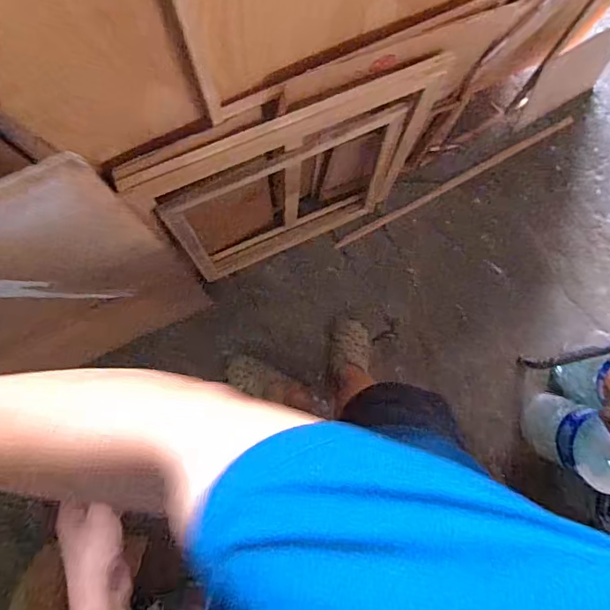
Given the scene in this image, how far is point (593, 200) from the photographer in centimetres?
147.2

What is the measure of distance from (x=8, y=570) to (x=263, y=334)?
0.856m

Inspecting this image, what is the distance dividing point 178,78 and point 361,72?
338 millimetres

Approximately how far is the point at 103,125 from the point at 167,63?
5.71 inches

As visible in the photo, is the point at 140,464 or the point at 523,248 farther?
the point at 523,248

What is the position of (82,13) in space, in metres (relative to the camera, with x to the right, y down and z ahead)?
(-0.213, -0.277, 0.435)

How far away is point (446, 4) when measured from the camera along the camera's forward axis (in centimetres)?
75.0

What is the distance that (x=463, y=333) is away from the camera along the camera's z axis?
4.924ft

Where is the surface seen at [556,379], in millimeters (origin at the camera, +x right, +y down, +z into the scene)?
(697, 194, 1454)

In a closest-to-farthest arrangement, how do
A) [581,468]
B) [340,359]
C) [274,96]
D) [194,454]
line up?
[194,454]
[274,96]
[581,468]
[340,359]

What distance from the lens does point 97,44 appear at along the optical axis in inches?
19.13

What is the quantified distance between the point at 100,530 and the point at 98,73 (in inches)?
18.66

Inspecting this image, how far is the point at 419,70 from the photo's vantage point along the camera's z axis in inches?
33.13

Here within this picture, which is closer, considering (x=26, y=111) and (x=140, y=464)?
(x=140, y=464)

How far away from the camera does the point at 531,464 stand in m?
1.436

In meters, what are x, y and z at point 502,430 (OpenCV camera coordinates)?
(0.554, 0.339, 1.490)

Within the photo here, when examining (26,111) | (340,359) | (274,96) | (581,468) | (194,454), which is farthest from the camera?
(340,359)

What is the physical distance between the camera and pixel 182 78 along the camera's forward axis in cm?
59.8

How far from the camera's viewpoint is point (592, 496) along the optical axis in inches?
50.51

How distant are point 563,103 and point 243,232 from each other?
1.004 metres

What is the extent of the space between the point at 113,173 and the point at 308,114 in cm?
33.3

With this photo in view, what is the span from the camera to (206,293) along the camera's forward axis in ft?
4.168

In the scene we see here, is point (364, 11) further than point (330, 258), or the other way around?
point (330, 258)
